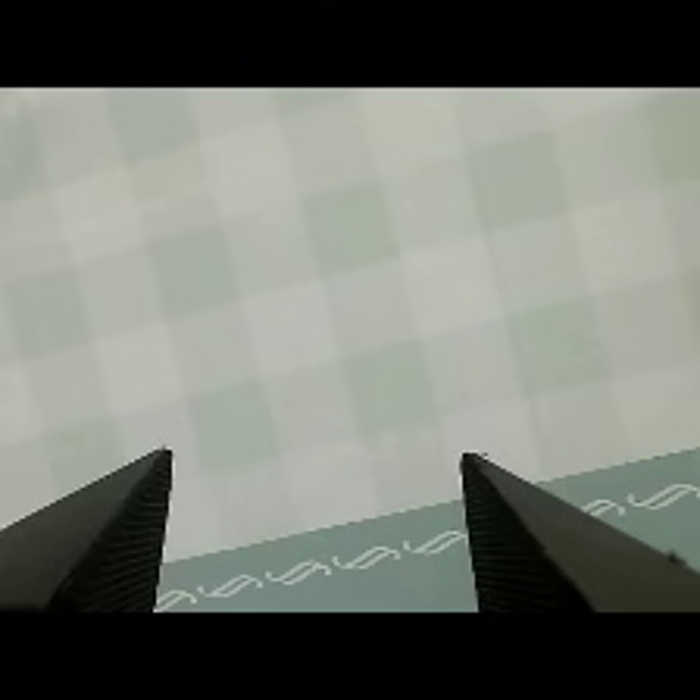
Question: Roughly how far is the spot at (501, 151) from the spot at (129, 245) in the actual scene?
Answer: Approximately 180mm

Question: Depth to the spot at (98, 217), please.
Answer: Approximately 366mm

Question: What distance is the spot at (273, 279) from the camera at?
Answer: Approximately 356mm

Question: Estimate the camera's range to the spot at (129, 245).
Answer: Approximately 365mm

Question: how far between the spot at (23, 242) and the spot at (342, 142)
Answer: Approximately 165mm

Question: Give the 3D distance separating the spot at (692, 164) and the spot at (98, 217).
Answer: Approximately 273mm

Question: Could you estimate how far the spot at (501, 151) is from the camera?
Answer: Approximately 337mm

Question: what depth is the spot at (342, 142) at
Answer: Approximately 347mm

